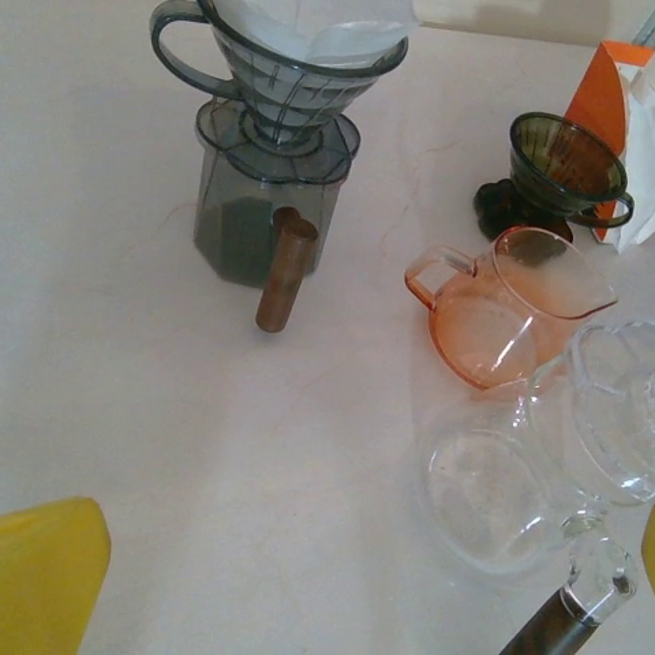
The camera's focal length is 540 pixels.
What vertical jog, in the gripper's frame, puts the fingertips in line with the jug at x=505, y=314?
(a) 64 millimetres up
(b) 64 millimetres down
(b)
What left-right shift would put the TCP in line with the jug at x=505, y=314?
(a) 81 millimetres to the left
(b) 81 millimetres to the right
(b)
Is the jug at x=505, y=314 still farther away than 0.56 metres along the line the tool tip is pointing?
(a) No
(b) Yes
(a)
